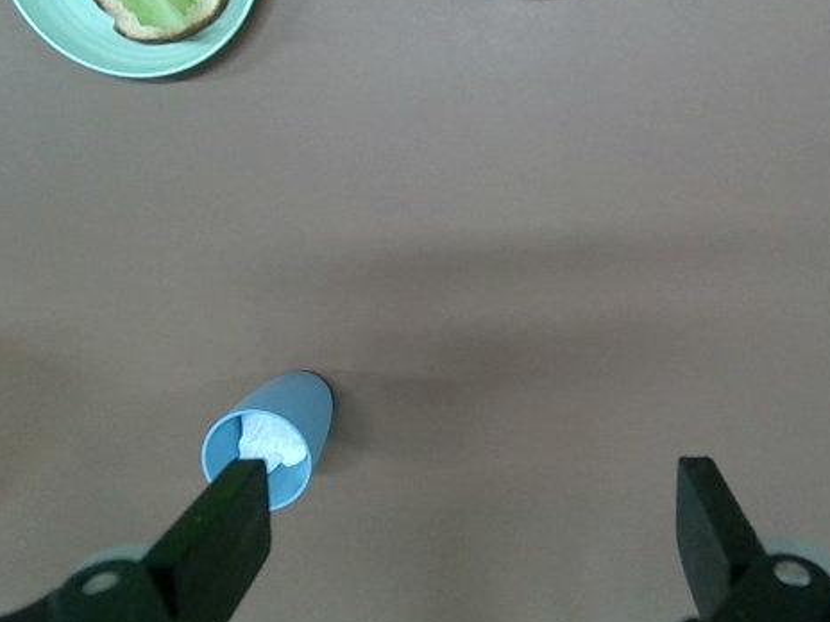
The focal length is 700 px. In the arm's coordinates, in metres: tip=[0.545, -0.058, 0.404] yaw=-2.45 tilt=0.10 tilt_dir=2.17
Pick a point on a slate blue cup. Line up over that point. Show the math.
Slate blue cup: pixel (269, 438)
Where the gripper would land: (510, 195)
Offset right in the picture ≈ -0.190 m
Offset up in the picture ≈ -0.179 m
Picture right, in the arm's axes = (cos(yaw), sin(yaw)) = (cos(-2.45), sin(-2.45)) = (-0.770, -0.638)
Picture up, in the arm's axes = (-sin(yaw), cos(yaw)) = (0.638, -0.770)
Move = offset right * picture right + offset up * picture up = -0.190 * (-0.770, -0.638) + (-0.179) * (0.638, -0.770) = (0.032, 0.259) m
New position = tip + move = (0.545, -0.058) + (0.032, 0.259) = (0.577, 0.201) m
Length of the move = sqrt(0.032^2 + 0.259^2) = 0.261 m
Lined up already (within 0.02 m)? 0.261 >= 0.02, so no
